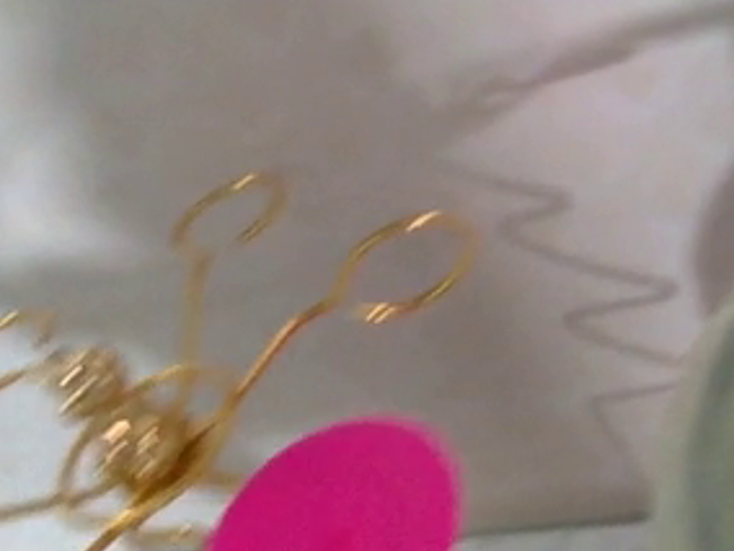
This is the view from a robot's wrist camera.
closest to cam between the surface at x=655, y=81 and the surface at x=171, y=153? The surface at x=655, y=81 is in front.
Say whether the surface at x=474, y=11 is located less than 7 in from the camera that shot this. no
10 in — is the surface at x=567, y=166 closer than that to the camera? no
